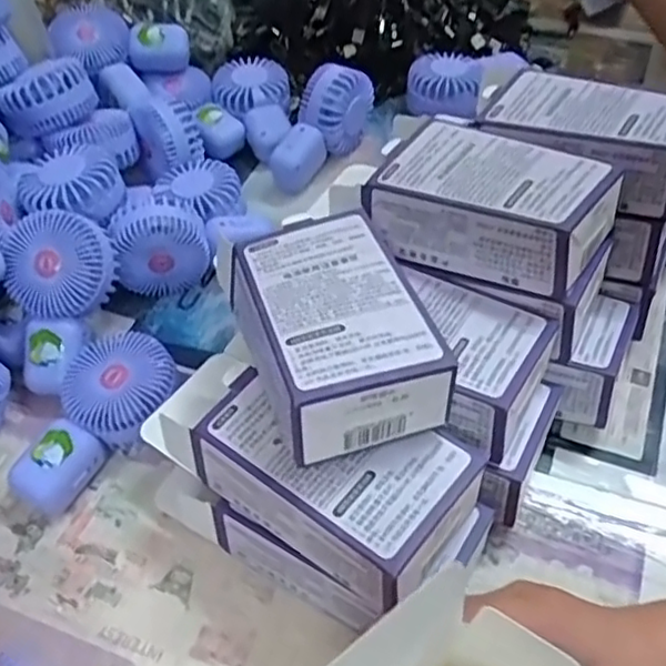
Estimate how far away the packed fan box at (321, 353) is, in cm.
36.9
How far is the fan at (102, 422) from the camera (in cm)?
45.1
